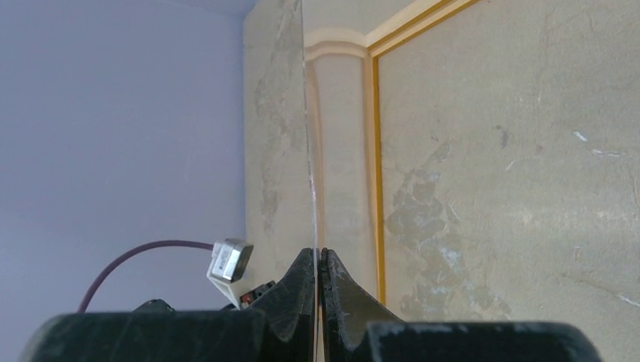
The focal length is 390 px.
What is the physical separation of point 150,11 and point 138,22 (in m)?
0.037

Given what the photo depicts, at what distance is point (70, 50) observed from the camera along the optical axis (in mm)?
715

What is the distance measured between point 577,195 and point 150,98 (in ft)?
2.466

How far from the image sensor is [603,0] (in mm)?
226

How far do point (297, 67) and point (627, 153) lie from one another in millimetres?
471

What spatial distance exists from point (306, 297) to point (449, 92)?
283mm

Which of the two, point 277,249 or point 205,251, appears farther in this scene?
point 205,251

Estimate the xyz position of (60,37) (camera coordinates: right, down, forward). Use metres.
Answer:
(-0.472, -0.261, 0.709)

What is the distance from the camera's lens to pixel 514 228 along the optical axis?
0.898ft

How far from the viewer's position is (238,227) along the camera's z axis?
2.731 ft

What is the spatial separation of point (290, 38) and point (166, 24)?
1.087 ft

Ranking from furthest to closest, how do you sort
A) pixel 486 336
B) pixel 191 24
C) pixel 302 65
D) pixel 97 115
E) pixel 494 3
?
pixel 191 24 > pixel 97 115 > pixel 302 65 > pixel 494 3 > pixel 486 336

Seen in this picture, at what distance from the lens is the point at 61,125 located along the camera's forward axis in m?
0.698

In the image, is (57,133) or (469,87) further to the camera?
(57,133)

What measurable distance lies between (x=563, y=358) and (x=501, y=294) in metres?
0.285

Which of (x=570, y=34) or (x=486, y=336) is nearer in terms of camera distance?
(x=486, y=336)

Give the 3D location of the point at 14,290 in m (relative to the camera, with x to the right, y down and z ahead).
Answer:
(-0.514, 0.185, 0.645)

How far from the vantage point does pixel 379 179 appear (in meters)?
0.416

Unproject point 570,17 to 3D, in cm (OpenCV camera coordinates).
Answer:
(15.9, -10.4, 24.3)

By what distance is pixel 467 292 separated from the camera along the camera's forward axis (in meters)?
0.309

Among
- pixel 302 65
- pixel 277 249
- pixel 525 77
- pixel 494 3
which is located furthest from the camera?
pixel 277 249

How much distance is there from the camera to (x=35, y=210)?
0.668 metres

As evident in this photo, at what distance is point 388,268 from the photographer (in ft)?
1.312
